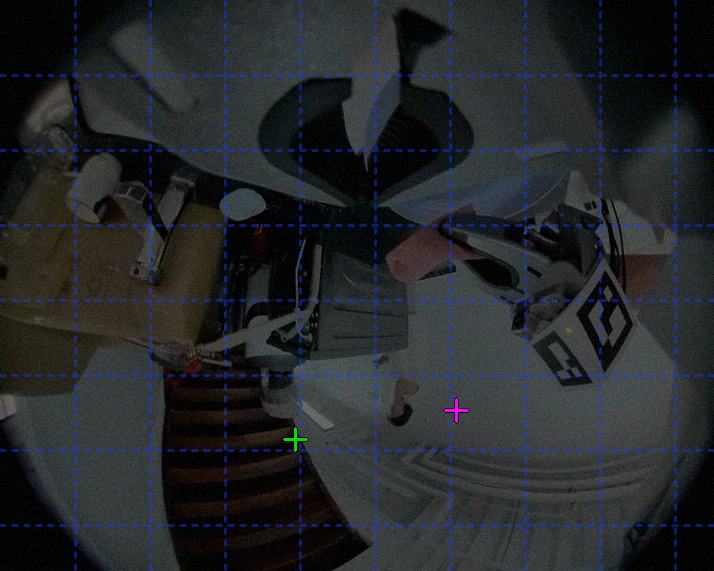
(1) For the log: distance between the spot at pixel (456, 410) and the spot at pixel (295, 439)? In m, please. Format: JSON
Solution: {"estimate_m": 1.74}
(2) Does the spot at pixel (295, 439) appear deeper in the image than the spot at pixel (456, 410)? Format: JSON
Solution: {"estimate": false}
